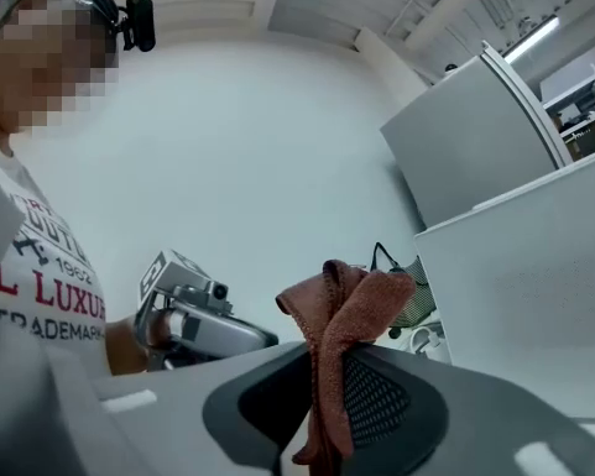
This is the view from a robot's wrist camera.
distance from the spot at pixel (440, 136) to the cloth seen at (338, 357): 76.9cm.
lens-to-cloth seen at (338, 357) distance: 8.4cm.
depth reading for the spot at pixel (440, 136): 50.4cm.
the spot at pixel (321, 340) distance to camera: 9.1cm.
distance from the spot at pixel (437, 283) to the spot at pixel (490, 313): 6.7cm.
